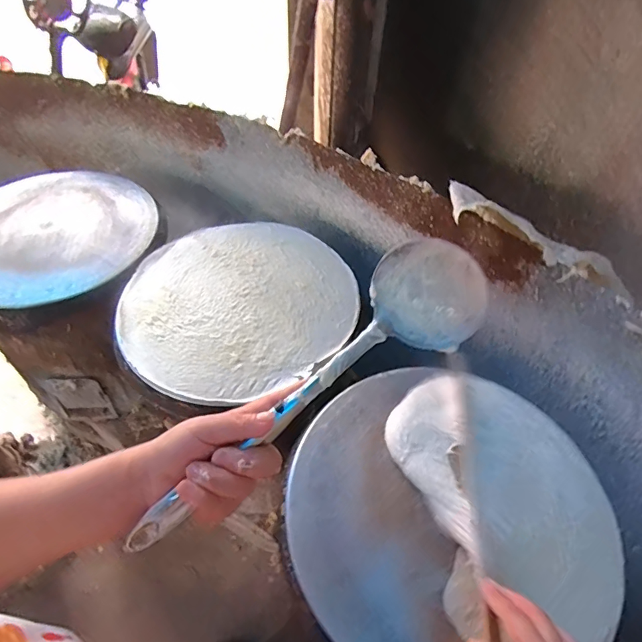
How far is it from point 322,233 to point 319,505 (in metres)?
0.574

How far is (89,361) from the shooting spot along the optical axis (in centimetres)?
87.1

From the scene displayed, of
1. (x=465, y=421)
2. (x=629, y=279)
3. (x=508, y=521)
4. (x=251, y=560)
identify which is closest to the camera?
(x=508, y=521)

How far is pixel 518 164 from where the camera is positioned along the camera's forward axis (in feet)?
3.594

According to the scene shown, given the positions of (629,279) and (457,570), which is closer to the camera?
(457,570)

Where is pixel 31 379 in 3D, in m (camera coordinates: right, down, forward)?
(-0.602, 0.122, 0.932)

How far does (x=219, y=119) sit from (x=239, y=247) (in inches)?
10.91

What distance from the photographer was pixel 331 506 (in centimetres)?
51.2

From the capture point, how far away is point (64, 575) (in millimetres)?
1292

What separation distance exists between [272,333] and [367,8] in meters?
2.048

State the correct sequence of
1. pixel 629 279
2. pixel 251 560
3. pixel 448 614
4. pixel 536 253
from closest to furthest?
1. pixel 448 614
2. pixel 536 253
3. pixel 629 279
4. pixel 251 560

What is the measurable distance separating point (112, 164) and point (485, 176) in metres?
0.979

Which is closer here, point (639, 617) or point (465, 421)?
point (465, 421)

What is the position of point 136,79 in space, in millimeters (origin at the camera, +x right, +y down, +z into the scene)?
(-999, -1312, 2441)

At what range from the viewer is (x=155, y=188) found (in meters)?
0.918

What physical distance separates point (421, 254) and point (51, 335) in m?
0.710

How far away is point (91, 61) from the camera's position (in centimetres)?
193.8

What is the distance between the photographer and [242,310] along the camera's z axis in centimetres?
68.9

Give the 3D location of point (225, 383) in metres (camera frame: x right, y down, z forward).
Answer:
(-0.133, 0.086, 0.619)

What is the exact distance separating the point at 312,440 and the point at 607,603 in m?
0.358

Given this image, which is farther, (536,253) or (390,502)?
(536,253)

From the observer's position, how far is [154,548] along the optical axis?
134.8 centimetres

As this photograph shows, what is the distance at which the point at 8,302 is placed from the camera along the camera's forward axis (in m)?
0.748
